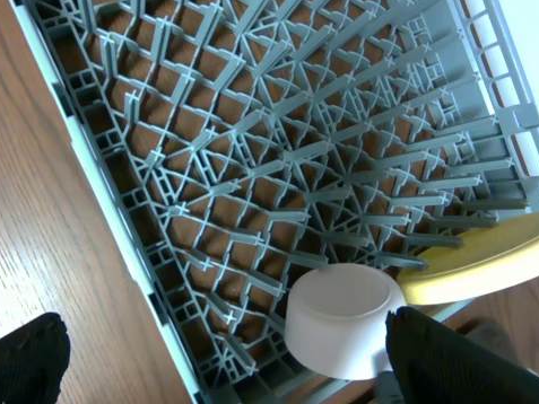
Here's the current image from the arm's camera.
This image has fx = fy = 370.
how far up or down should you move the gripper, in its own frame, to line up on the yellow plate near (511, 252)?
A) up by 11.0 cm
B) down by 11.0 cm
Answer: B)
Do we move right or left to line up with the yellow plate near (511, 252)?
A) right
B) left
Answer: A)
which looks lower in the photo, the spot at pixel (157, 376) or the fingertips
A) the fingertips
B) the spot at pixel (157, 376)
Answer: B)
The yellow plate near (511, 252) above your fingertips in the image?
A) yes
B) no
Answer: A)
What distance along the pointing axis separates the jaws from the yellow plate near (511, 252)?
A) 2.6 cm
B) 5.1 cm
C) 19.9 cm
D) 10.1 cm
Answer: C)
